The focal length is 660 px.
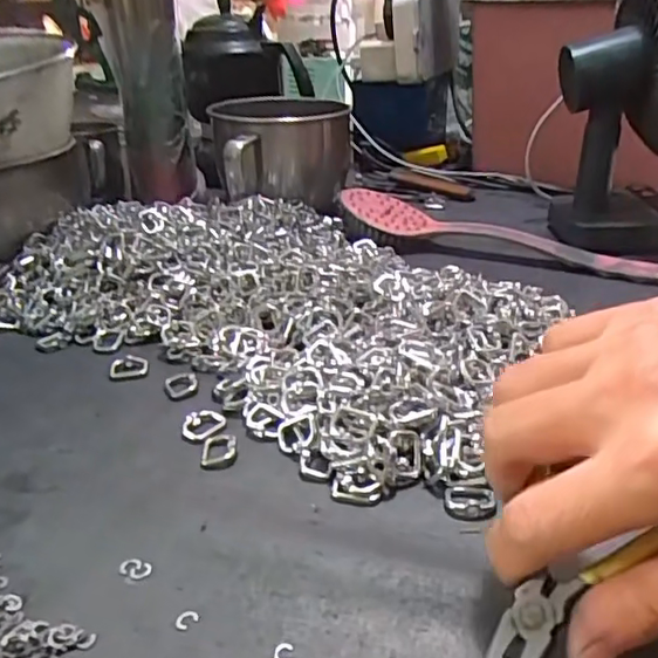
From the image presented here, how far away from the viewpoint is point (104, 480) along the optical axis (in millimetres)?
310

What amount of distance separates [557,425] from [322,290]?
25.2 centimetres

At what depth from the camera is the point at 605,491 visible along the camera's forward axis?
6.79 inches

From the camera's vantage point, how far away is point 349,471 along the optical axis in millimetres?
293

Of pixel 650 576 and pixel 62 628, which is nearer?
pixel 650 576

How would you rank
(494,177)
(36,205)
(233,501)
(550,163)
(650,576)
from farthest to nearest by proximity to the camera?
(494,177)
(550,163)
(36,205)
(233,501)
(650,576)

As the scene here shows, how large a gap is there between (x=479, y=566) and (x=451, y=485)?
0.046m

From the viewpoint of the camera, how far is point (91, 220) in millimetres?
511

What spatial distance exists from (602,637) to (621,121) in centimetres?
47.4

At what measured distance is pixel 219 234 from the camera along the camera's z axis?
53.0 centimetres

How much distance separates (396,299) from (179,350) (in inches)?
5.39

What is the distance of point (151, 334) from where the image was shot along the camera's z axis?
1.422ft

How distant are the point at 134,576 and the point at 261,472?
0.245 ft

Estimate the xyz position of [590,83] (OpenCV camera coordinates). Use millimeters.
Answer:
(201, -188, 505)

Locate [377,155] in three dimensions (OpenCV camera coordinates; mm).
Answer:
(57, -204, 783)

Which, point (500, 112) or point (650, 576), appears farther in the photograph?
point (500, 112)

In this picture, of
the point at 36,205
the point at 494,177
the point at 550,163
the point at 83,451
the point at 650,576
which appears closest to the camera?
the point at 650,576

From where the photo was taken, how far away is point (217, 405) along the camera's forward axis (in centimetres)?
36.1

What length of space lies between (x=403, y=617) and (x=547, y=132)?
50.2cm

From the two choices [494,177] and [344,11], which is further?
[344,11]

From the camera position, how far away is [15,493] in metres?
0.301

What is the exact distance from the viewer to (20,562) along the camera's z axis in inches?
10.39

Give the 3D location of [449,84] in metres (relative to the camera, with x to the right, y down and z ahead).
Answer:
(0.161, -0.326, 0.889)
